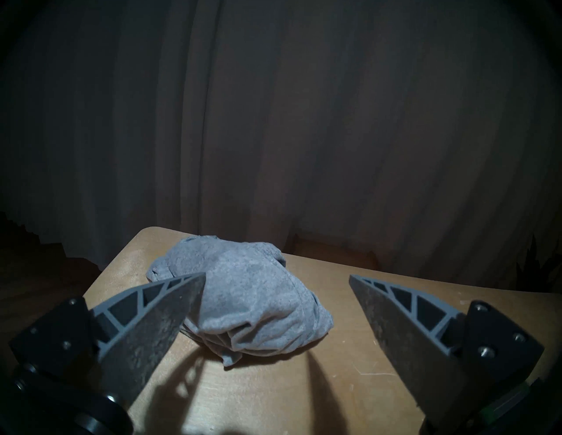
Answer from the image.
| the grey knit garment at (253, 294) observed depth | 0.135 m. |
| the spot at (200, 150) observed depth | 0.727 m. |
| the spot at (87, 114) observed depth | 0.666 m. |
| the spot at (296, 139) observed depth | 0.726 m. |
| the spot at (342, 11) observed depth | 0.520 m. |
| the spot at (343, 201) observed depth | 0.890 m. |
